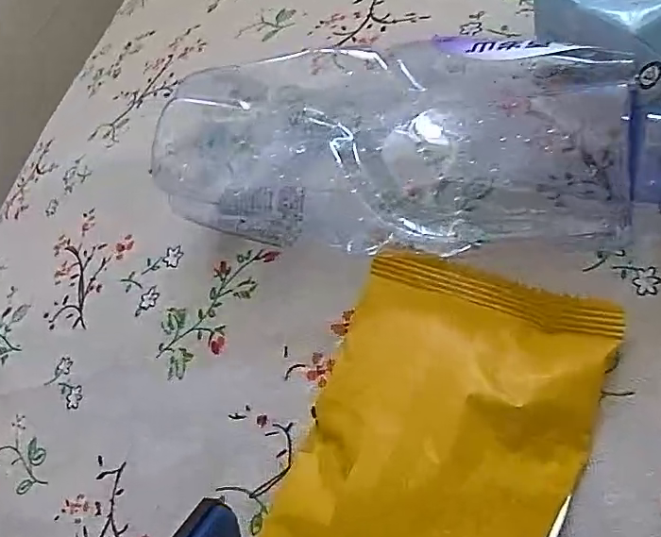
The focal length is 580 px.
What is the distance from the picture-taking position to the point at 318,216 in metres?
0.177

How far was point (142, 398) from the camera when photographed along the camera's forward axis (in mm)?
189

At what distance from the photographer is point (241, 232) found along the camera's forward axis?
20.3 centimetres

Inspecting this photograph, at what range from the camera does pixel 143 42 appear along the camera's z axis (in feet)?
1.073

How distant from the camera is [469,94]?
0.492 ft

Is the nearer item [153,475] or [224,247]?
[153,475]

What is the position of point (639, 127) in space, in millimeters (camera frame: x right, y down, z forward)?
(73, -37, 126)

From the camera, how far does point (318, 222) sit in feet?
0.589

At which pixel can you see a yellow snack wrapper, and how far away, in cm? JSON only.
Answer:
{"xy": [446, 474], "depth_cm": 12.9}

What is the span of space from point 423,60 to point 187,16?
20.8 centimetres

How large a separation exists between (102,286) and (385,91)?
0.136 meters

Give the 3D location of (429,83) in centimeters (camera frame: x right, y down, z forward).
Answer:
(2.6, -5.3, 16.0)

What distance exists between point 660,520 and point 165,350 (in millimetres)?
161

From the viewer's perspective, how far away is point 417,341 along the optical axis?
15.0 centimetres

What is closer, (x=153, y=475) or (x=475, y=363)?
(x=475, y=363)

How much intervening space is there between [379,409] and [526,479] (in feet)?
0.133

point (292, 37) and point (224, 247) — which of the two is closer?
point (224, 247)

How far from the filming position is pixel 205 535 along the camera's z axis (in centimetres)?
9.8

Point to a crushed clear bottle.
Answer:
(428, 154)
